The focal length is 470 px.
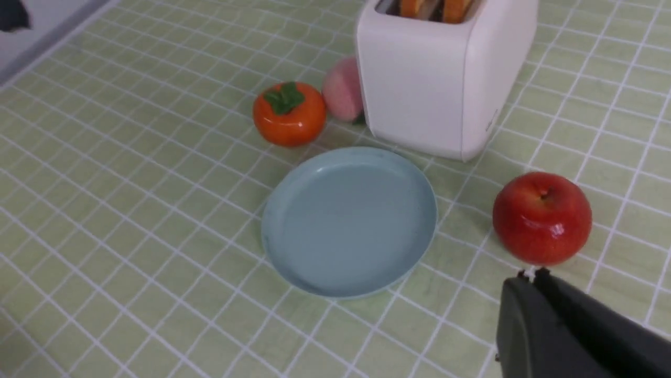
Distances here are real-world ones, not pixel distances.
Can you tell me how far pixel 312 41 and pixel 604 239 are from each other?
0.50m

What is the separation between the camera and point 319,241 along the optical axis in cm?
50.5

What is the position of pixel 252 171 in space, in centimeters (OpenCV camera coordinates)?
(-11.6, -3.2, 59.4)

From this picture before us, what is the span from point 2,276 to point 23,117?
0.32 metres

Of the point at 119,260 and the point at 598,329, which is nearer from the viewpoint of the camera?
the point at 598,329

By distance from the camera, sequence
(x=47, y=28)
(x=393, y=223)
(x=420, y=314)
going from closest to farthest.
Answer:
(x=420, y=314) < (x=393, y=223) < (x=47, y=28)

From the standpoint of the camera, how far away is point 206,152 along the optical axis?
63.5 centimetres

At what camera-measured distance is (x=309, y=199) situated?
537mm

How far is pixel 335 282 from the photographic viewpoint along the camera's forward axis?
18.67 inches

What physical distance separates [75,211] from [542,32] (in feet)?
2.17

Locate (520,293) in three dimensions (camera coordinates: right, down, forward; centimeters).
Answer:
(3.6, 2.0, 9.9)

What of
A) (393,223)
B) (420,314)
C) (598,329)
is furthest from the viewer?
(393,223)

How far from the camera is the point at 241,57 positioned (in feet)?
2.47

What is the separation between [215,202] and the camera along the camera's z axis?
577mm

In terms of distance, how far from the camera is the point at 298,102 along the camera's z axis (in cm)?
55.8

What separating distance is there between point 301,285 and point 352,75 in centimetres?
24.1

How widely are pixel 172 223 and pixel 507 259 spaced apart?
1.249 feet

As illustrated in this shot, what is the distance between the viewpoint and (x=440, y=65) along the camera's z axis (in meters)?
0.42

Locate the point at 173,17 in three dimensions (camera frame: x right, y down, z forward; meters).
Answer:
(-0.317, -0.331, 0.880)

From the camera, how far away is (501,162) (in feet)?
1.72

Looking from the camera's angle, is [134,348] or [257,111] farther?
[257,111]

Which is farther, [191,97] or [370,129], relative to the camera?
[191,97]

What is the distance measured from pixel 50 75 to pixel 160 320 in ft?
1.94
